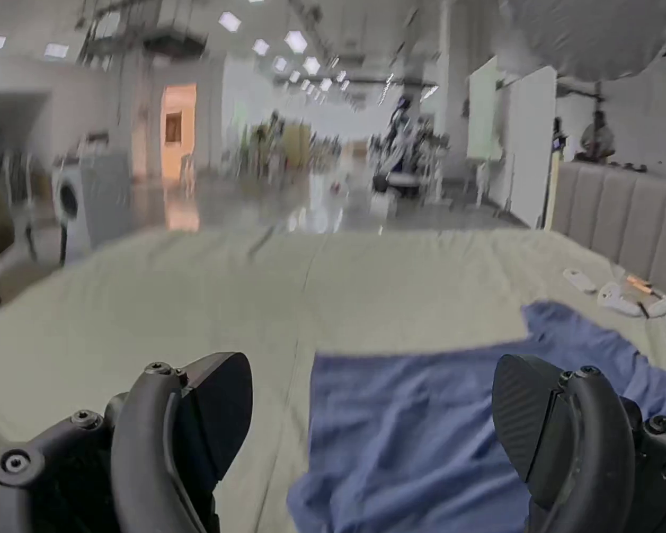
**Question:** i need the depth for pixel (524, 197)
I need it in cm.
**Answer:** The depth is 284.3 centimeters.

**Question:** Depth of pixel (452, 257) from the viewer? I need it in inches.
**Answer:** The camera is 42.8 inches from pixel (452, 257).

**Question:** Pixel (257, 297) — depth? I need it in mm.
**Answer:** Depth: 856 millimeters.

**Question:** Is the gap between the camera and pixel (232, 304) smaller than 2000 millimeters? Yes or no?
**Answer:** Yes

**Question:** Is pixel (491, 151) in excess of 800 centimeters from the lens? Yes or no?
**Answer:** No

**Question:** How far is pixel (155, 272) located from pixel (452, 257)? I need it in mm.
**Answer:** The distance is about 1135 millimeters.

